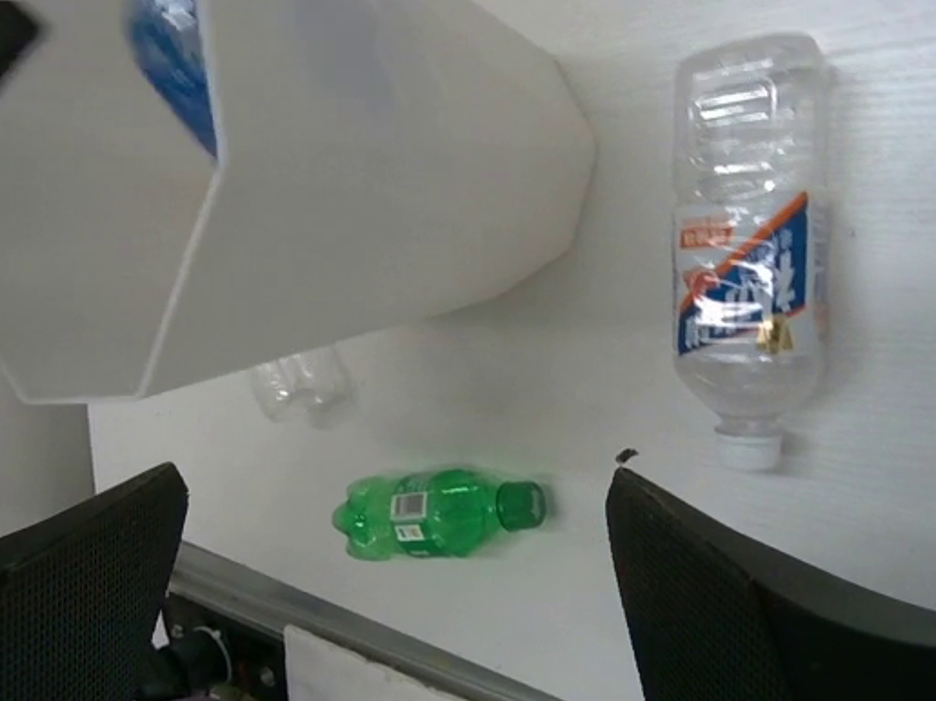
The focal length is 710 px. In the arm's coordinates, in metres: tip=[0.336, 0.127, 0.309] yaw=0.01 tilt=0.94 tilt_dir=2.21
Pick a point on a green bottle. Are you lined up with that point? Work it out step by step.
Green bottle: at (446, 511)
Where the gripper would land, going straight down: (726, 369)
Gap right in the picture ≈ -0.170 m
Gap up in the picture ≈ -0.109 m
Picture right, in the arm's axes = (cos(yaw), sin(yaw)) = (cos(0.01), sin(0.01)) = (1.000, 0.010)
Picture up, in the arm's axes = (-sin(yaw), cos(yaw)) = (-0.010, 1.000)
Move = gap right * picture right + gap up * picture up = -0.170 * (1.000, 0.010) + (-0.109) * (-0.010, 1.000) = (-0.169, -0.111) m
Target = tip + move = (0.336, 0.127) + (-0.169, -0.111) = (0.167, 0.016) m
Distance to move = sqrt((-0.169)^2 + (-0.111)^2) = 0.202 m
Lined up (within 0.02 m)? 0.202 >= 0.02, so no
